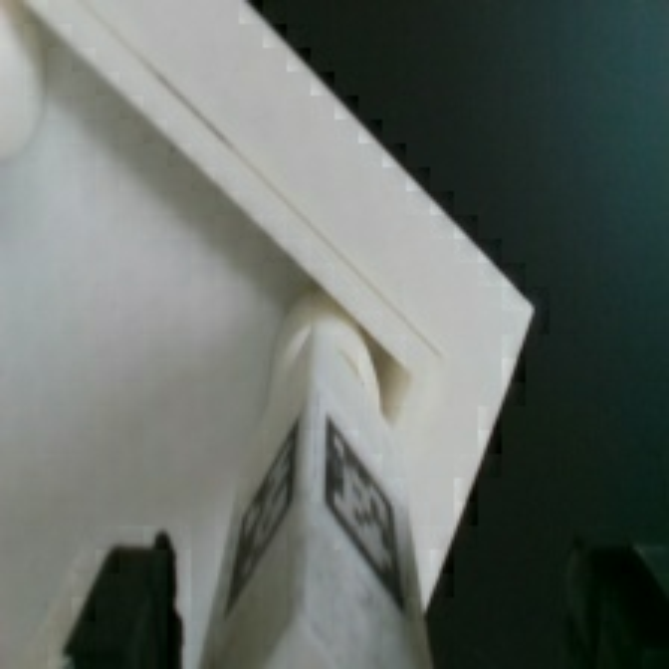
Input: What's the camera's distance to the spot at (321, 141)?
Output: around 127 mm
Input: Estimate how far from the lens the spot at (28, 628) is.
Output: around 164 mm
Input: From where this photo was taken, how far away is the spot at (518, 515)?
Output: around 178 mm
